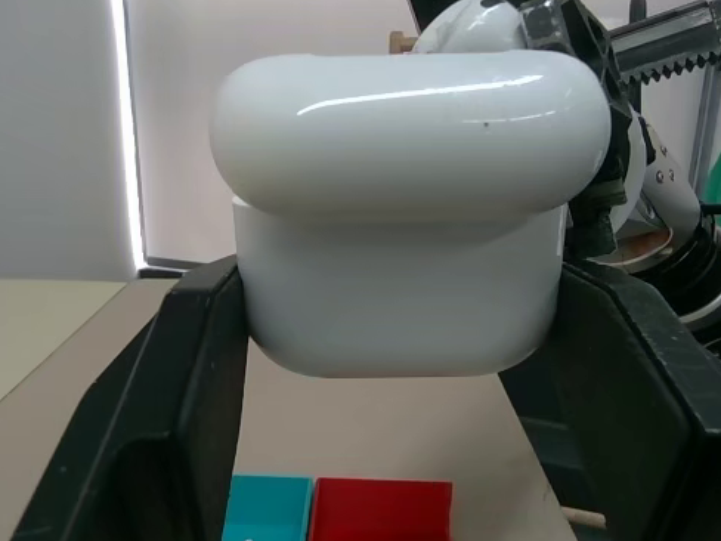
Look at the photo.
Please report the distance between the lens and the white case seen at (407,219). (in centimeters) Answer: 8.1
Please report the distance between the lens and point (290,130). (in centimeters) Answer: 7.1
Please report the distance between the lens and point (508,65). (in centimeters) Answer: 7.2
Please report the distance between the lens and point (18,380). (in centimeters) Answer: 48.9
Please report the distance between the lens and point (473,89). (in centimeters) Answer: 7.1
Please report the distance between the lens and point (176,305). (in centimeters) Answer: 7.9
